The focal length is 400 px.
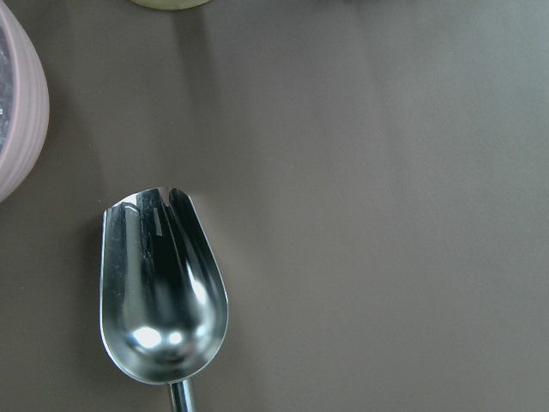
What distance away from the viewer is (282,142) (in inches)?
13.04

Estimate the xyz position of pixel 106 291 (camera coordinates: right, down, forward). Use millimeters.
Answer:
(-130, 67, 305)

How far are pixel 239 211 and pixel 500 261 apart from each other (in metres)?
0.22

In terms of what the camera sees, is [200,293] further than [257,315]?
No

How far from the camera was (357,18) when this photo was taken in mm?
329

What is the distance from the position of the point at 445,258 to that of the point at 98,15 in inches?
13.93

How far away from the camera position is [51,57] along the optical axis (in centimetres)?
32.9

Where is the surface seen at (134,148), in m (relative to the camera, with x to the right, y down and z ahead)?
(-0.118, -0.047, 0.331)

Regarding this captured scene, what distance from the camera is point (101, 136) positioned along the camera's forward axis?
0.33 m

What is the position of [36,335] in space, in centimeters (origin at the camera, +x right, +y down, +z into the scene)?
(-20.3, 11.1, 33.5)

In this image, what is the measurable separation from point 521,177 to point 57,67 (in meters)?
0.40

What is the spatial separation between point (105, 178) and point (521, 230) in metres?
0.35

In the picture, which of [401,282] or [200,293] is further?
[401,282]

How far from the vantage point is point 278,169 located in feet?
1.09

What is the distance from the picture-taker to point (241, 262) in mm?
334

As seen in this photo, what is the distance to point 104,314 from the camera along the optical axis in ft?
0.99

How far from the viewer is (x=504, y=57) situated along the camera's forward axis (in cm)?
33.0

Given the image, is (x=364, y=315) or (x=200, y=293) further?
(x=364, y=315)

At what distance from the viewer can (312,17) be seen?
32.9 cm

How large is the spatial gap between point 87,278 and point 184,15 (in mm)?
234

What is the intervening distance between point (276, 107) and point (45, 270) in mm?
238
